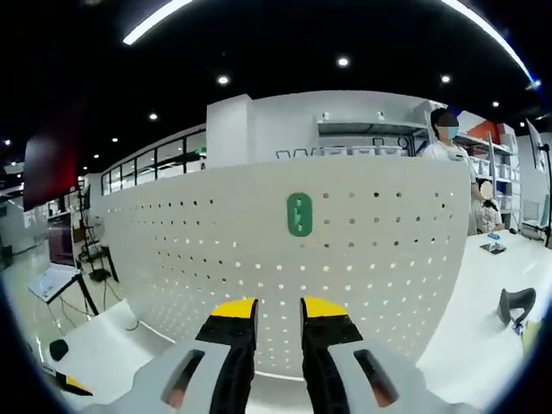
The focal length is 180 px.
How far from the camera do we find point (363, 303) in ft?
0.597

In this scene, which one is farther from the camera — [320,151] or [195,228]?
[320,151]

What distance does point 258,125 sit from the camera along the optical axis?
2.590 m

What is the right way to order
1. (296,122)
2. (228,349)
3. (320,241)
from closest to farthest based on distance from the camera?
(228,349)
(320,241)
(296,122)

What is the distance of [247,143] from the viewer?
2.416 m

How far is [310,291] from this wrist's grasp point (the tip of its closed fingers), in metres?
0.081

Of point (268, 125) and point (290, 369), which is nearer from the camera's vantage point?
point (290, 369)

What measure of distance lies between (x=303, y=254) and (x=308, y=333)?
4.80 inches

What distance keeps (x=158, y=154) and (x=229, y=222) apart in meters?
4.757

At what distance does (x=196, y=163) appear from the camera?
3.381m

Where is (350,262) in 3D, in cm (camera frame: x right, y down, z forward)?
(7.6, 5.3, 17.8)

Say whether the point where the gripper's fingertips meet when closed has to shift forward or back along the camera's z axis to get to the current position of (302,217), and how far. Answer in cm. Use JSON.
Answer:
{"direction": "forward", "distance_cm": 5.5}

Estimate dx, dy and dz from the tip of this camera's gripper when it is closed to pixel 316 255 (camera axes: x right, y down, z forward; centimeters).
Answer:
(2.9, -1.0, 5.9)

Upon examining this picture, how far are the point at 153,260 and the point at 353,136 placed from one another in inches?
104.76

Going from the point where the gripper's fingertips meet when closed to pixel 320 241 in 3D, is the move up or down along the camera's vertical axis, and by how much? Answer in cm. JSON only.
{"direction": "up", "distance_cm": 2.7}

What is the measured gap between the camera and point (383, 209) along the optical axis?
0.529 feet

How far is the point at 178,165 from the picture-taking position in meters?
3.530

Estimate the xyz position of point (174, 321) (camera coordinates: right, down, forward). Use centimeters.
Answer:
(-21.5, 22.4, 28.3)

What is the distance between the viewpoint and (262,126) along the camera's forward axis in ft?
8.459

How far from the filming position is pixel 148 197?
9.29 inches

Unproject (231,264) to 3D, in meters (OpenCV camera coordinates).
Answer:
(-0.059, 0.063, 0.215)

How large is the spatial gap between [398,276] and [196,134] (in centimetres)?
404.1

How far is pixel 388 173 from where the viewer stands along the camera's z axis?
0.154 metres

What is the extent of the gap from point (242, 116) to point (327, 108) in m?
1.254

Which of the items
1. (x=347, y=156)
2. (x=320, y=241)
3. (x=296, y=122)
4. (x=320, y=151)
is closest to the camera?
(x=347, y=156)

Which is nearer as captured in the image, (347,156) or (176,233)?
(347,156)

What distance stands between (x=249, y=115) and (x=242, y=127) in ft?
0.856
